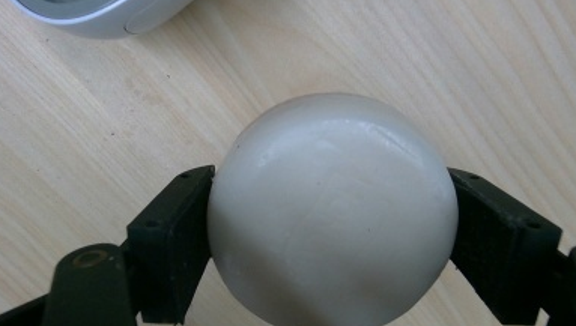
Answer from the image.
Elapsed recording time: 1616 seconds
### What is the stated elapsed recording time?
1616 seconds

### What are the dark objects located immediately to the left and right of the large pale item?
They are the black jaws of a gripper.

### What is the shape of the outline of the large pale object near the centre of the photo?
Its outline is round.

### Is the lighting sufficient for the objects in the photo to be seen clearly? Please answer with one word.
Yes

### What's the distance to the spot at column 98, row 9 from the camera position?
4 inches

